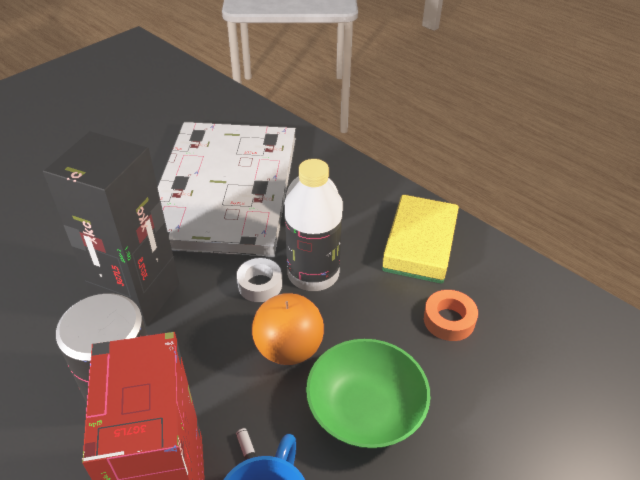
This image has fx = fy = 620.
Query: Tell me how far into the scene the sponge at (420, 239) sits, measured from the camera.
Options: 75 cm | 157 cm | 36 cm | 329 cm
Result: 75 cm
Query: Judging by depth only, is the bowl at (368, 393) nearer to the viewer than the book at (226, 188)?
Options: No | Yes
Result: Yes
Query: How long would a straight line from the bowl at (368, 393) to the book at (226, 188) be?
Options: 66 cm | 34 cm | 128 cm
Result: 34 cm
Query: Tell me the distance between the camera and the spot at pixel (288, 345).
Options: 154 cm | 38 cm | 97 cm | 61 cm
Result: 61 cm
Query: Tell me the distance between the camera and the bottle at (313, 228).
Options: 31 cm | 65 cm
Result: 65 cm
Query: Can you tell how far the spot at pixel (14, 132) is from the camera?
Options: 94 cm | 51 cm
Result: 94 cm
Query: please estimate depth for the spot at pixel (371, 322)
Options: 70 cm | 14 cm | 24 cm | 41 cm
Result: 70 cm
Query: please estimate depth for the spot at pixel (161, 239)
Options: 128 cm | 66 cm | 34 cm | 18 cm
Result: 66 cm
